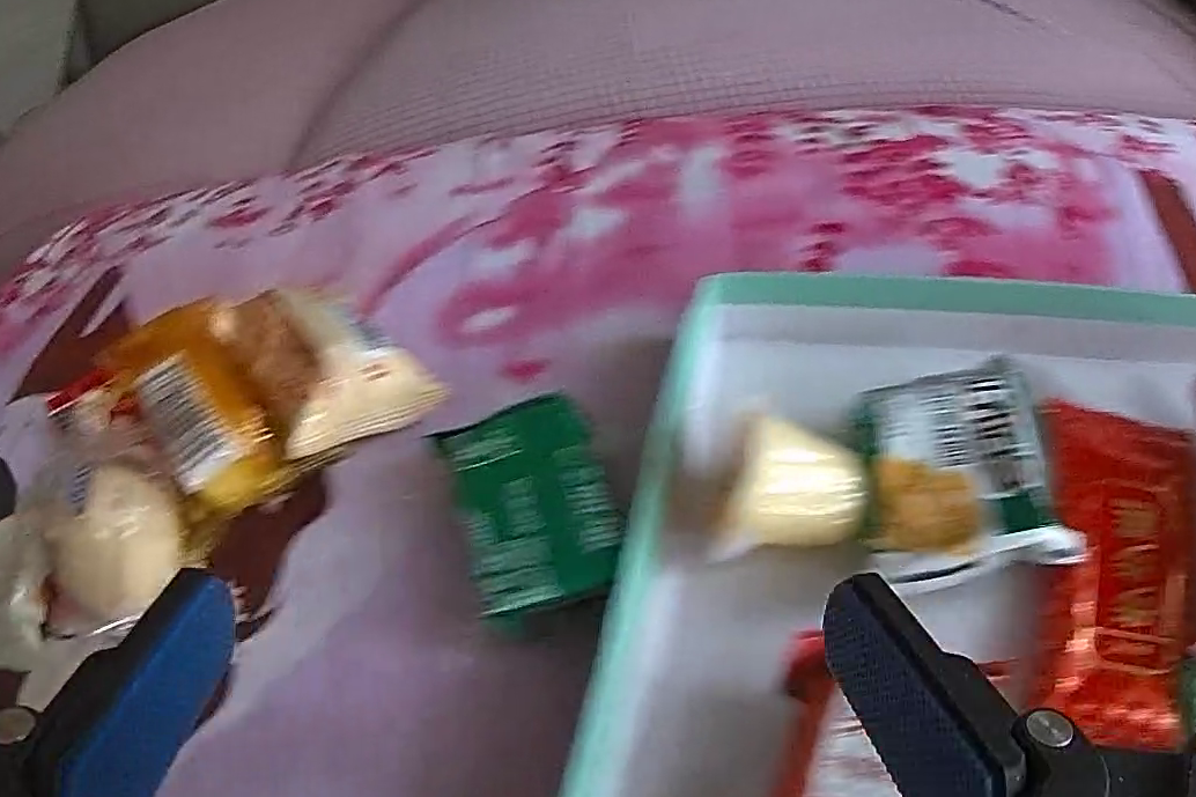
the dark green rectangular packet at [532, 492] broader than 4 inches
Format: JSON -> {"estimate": false}
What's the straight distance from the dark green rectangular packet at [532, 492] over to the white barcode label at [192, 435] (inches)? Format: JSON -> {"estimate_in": 4.8}
